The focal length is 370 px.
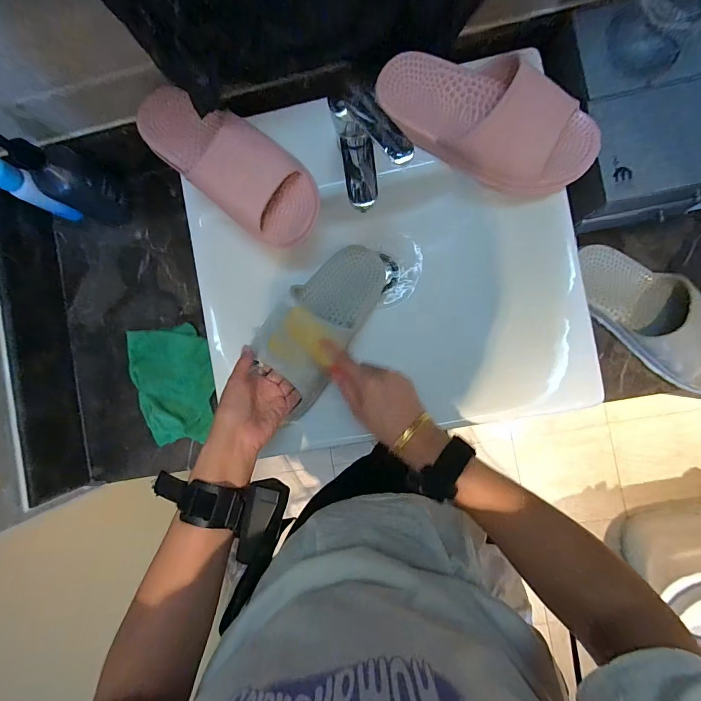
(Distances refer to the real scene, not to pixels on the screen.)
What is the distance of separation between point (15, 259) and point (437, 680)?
2.489 ft

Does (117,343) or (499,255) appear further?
(117,343)

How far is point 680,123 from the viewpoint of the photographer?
43.6 cm

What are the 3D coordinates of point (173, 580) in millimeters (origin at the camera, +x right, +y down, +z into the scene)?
(-149, 193, 314)

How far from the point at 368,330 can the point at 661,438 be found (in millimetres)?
1208

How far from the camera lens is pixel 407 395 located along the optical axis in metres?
0.378

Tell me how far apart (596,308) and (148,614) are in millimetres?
640

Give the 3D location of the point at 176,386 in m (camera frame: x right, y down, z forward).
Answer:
(-0.285, 0.059, 0.611)

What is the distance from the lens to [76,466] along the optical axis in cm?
61.8

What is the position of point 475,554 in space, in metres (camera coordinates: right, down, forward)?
(0.124, 0.201, 0.369)

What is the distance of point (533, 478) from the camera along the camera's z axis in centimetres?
123.8

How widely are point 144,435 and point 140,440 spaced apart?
0.013 metres

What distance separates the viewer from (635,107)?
43.7 cm

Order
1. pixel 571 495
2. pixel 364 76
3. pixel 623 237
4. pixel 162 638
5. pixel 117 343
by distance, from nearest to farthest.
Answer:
pixel 162 638 < pixel 364 76 < pixel 623 237 < pixel 117 343 < pixel 571 495

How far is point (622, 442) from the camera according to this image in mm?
1215

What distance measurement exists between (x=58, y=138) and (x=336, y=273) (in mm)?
433

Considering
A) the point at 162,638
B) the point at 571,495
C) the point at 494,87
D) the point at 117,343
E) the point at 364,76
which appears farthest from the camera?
the point at 571,495

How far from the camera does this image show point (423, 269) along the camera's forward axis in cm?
52.2

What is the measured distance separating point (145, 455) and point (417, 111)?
0.662m

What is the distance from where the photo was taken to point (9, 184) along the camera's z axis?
548 mm

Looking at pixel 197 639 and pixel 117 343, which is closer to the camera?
pixel 197 639

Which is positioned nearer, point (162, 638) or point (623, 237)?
point (162, 638)

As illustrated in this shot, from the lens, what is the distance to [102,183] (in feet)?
1.944
